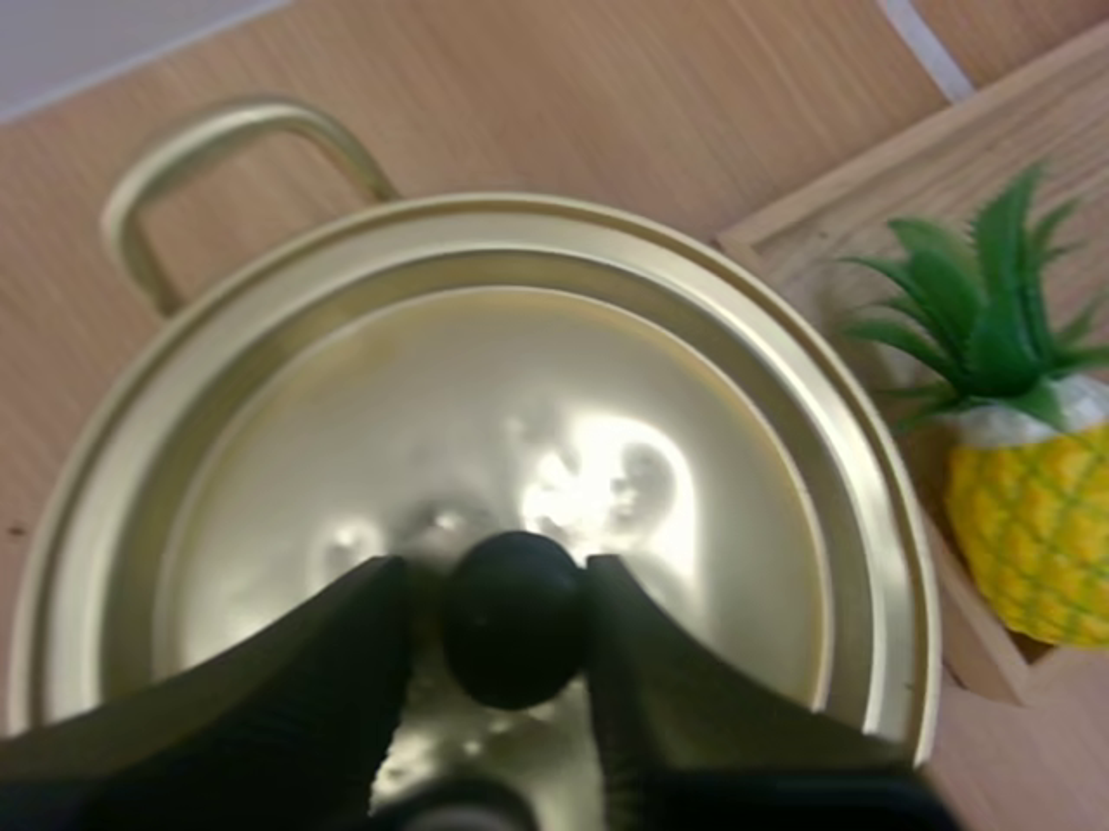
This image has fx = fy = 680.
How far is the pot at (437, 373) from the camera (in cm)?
13.5
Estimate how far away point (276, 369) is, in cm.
13.5
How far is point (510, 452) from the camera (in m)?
0.136
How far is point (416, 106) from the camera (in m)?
0.225
